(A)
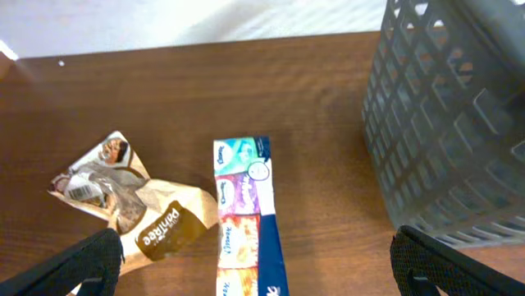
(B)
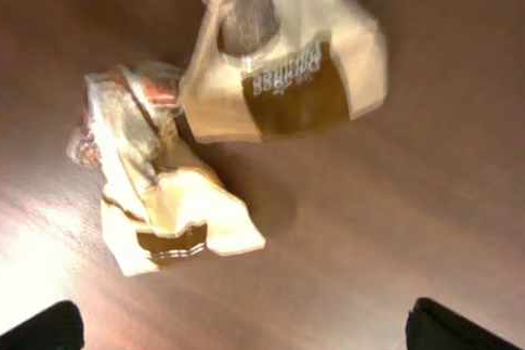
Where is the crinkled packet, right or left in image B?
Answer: left
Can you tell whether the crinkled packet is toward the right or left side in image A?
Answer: left
